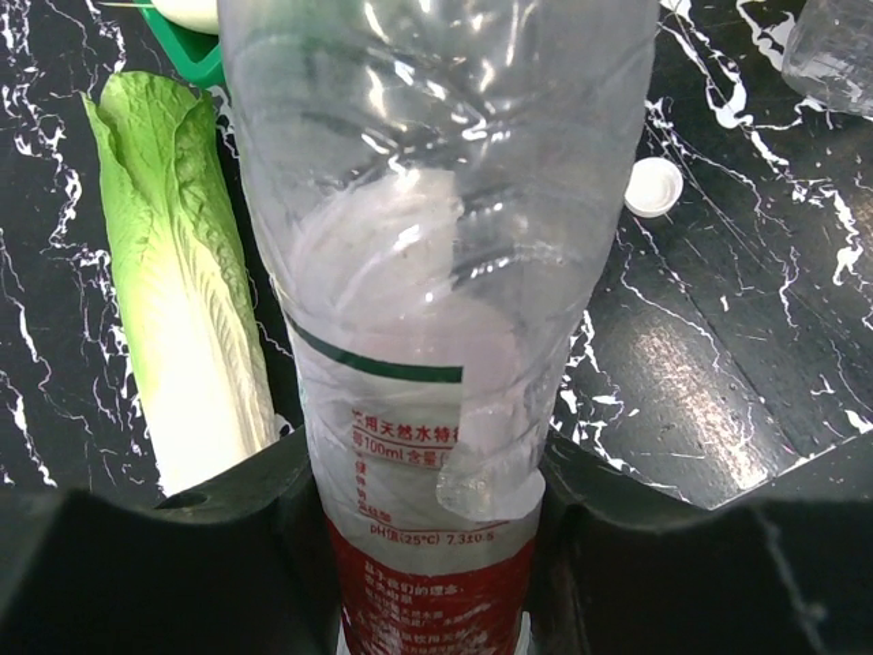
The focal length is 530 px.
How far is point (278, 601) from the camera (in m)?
0.07
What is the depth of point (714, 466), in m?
0.29
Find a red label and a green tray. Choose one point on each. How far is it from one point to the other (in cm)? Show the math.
Red label: pixel (398, 613), depth ≈ 8.5 cm
Green tray: pixel (193, 51), depth ≈ 34.4 cm
Gap across the image ≈ 27.6 cm
Depth gap = 34.4 − 8.5 = 25.9 cm
Total distance = √(gap across the image² + depth gap²) = √(27.6² + 25.9²) = 37.8 cm
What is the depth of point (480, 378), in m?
0.06
